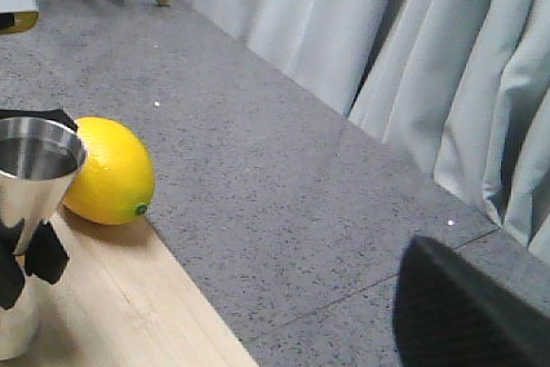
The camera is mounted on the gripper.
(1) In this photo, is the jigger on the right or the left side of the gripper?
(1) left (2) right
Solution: 1
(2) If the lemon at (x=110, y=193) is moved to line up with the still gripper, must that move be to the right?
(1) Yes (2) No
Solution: 1
